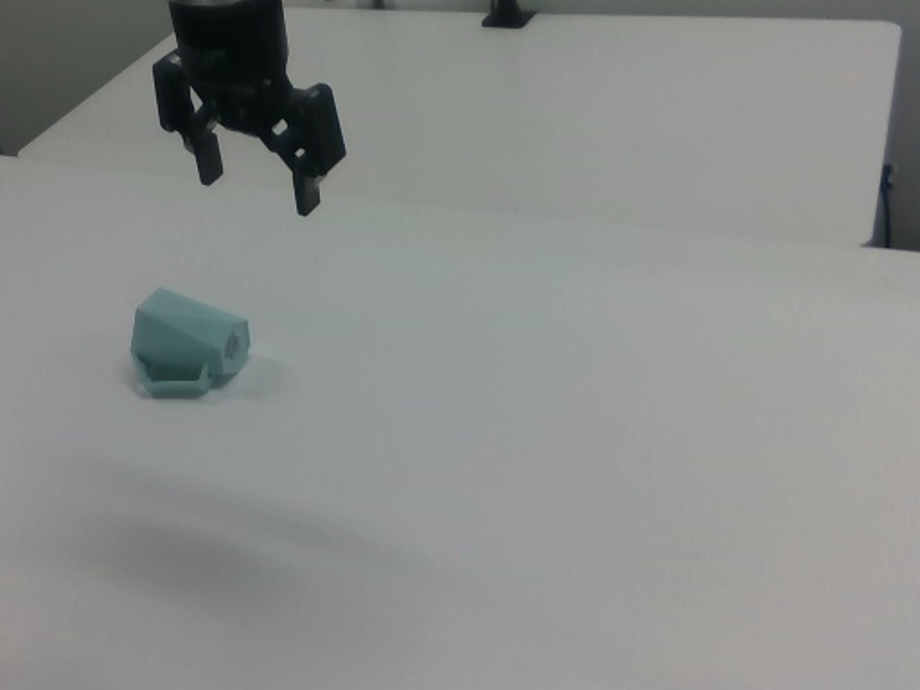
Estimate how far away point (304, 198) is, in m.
0.781
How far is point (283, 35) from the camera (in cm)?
72.7
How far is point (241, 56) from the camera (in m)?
0.709
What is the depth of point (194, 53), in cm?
71.2
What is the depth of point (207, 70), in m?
0.717
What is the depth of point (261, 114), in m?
0.748
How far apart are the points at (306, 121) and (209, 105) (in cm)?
7.9
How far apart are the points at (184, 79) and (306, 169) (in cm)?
11.4
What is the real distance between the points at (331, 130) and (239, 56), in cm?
8.1
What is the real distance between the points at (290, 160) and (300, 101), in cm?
5.4
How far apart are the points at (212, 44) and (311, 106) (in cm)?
7.6
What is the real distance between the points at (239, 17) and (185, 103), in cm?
14.1
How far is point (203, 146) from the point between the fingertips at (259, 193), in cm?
5.4
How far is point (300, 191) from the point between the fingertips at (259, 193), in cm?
5.5
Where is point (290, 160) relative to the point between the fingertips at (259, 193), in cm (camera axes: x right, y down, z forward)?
2.6, -1.9, -5.9
